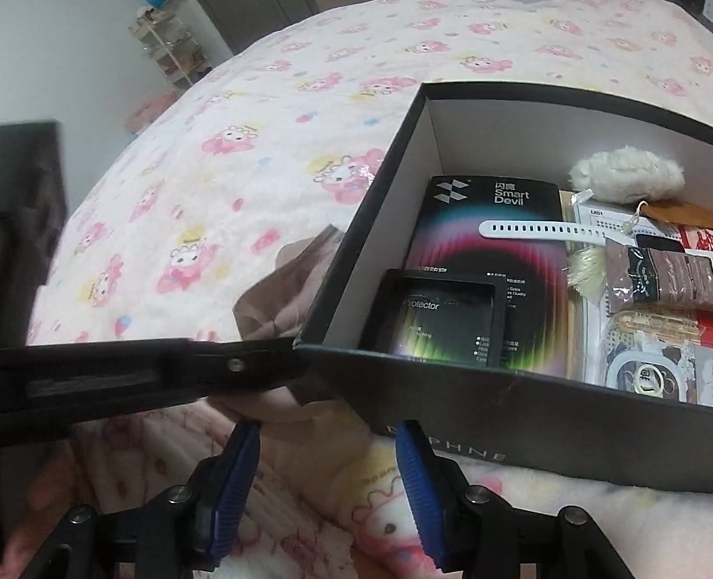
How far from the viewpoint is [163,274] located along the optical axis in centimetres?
35.7

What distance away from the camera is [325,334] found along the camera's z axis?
0.454 ft

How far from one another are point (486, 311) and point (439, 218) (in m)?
0.083

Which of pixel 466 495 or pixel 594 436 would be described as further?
pixel 594 436

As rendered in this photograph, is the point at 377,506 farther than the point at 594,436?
Yes

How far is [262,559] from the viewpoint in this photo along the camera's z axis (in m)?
0.109

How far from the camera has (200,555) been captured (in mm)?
53

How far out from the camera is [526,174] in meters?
0.267

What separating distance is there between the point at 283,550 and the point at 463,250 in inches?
7.66

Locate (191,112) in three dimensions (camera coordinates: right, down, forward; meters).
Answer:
(-0.396, -0.462, 0.724)

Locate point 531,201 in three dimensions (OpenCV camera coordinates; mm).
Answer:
(124, -66, 220)

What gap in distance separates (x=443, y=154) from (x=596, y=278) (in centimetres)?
17.2

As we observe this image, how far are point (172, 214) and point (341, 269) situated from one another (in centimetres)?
37.3

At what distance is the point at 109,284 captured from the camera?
383 millimetres

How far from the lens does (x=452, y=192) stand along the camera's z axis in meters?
0.248

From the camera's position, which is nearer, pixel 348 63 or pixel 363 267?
pixel 363 267

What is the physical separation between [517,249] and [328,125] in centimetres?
32.8

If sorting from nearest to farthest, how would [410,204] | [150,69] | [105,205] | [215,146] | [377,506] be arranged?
[377,506] < [410,204] < [215,146] < [105,205] < [150,69]

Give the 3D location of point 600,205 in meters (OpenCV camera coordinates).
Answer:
(0.184, -0.070, 0.211)

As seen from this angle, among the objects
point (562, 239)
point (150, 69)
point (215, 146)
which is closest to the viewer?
point (562, 239)

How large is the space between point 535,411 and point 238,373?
0.343 feet

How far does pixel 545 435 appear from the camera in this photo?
11.4 centimetres

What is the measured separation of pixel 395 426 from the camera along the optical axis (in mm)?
164
